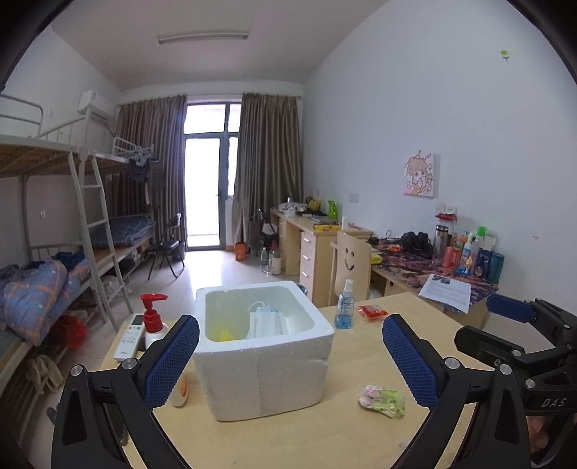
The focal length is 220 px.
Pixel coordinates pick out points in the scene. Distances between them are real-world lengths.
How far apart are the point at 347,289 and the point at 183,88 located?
4.075 metres

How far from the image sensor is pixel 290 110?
3278 millimetres

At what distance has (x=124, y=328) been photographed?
0.430 metres

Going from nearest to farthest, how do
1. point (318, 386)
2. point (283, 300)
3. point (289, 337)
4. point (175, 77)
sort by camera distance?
1. point (289, 337)
2. point (318, 386)
3. point (283, 300)
4. point (175, 77)

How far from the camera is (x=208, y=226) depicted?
3.630 metres

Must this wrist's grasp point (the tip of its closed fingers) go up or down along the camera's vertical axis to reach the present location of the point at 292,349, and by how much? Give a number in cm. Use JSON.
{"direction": "down", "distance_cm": 8.2}

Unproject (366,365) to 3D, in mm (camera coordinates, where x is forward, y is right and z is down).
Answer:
(394, 156, 234)

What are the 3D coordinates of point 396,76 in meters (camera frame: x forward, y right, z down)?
(1.246, 0.875, -1.441)

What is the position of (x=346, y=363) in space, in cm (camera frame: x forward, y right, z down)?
(40.4, 11.5, 23.0)

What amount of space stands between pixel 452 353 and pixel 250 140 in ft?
12.025

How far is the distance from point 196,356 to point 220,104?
406.3cm

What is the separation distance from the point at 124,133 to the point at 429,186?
4239mm

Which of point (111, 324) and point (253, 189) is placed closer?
point (111, 324)

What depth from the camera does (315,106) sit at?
112.25 inches

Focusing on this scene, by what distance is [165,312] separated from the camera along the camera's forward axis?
176.2 centimetres

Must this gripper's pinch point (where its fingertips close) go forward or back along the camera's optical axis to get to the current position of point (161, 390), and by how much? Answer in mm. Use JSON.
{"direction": "back", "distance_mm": 67}

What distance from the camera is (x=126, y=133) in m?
2.579

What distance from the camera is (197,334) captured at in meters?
0.103

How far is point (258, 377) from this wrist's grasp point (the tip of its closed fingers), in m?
0.172

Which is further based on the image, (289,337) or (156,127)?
(156,127)

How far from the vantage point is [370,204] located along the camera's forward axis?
6.197 feet

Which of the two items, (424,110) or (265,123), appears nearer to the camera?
(424,110)

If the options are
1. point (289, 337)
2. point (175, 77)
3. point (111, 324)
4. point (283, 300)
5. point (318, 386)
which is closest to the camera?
point (289, 337)

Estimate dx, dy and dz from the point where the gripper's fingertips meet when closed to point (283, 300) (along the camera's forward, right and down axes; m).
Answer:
(0.262, -0.012, 0.053)

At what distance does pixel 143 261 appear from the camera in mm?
2903

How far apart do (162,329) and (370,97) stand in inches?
90.09

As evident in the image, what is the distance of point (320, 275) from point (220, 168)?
2.630 meters
